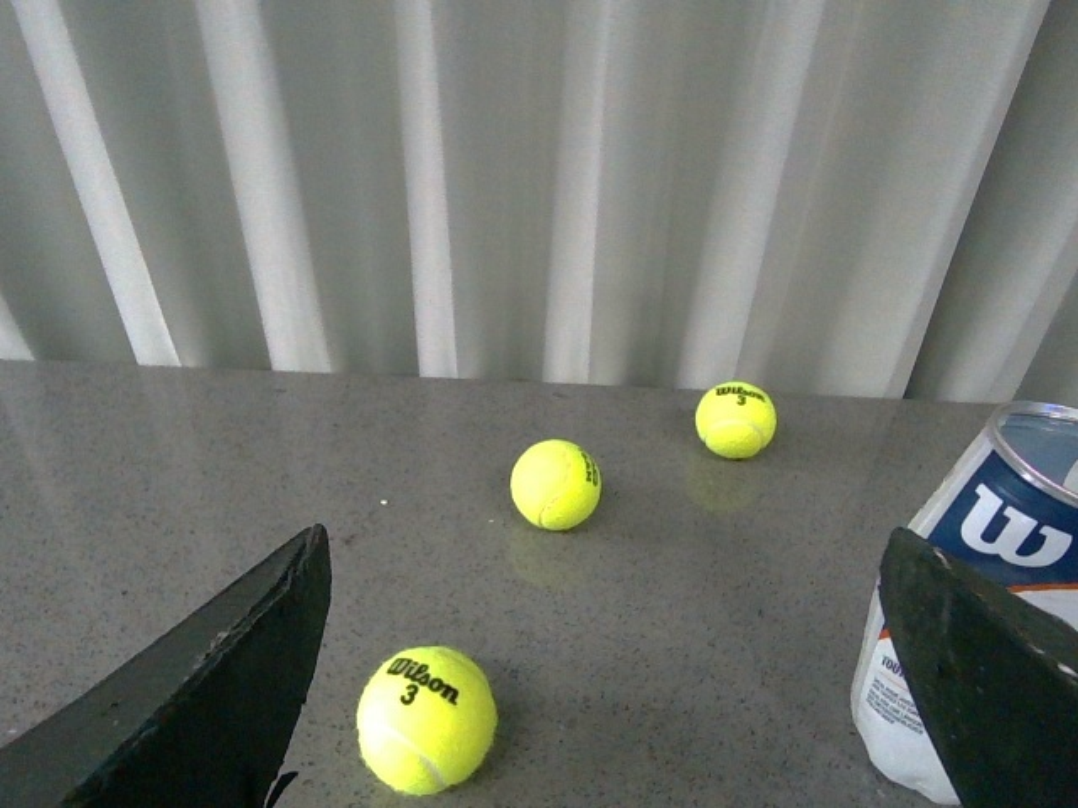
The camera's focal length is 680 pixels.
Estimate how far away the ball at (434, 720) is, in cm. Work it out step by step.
Real size ≈ 6.5 cm
Opposite edges: (357, 720), (496, 720)
Size in the image = 496 - 357 = 139 px
Distance from the camera = focal length * real size / size in the image = 680 * 6.5 / 139 = 31.8 cm
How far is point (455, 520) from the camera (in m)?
0.51
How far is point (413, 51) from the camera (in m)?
0.53
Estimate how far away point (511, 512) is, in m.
0.52
